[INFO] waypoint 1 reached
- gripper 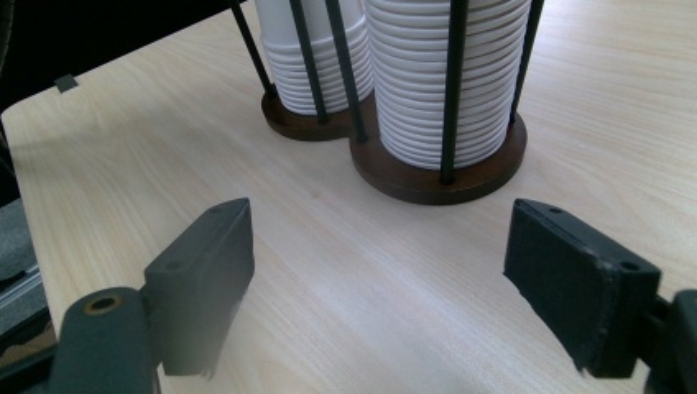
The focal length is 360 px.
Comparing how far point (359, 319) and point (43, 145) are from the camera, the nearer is point (359, 319).
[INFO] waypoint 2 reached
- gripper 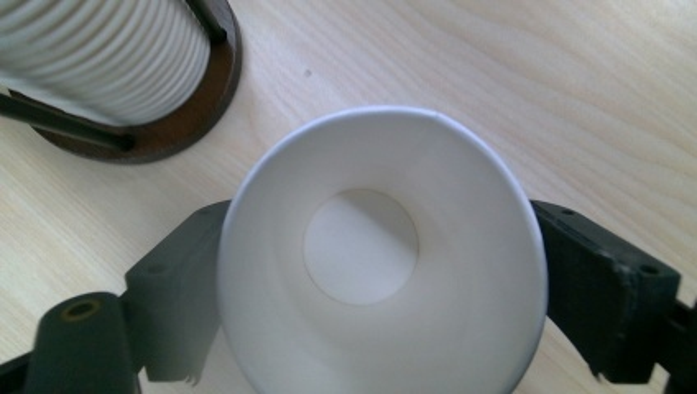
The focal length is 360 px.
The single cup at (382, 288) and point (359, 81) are 9.9 cm apart.
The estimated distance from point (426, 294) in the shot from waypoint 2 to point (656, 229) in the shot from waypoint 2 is 12.9 cm.
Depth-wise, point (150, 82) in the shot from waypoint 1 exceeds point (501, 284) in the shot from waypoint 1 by 21.5 cm.
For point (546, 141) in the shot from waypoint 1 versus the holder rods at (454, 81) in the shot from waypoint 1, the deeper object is point (546, 141) in the shot from waypoint 1.
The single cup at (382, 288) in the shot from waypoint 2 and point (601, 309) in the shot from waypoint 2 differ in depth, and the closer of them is point (601, 309) in the shot from waypoint 2.
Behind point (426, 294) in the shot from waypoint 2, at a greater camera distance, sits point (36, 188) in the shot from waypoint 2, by 3.6 cm.
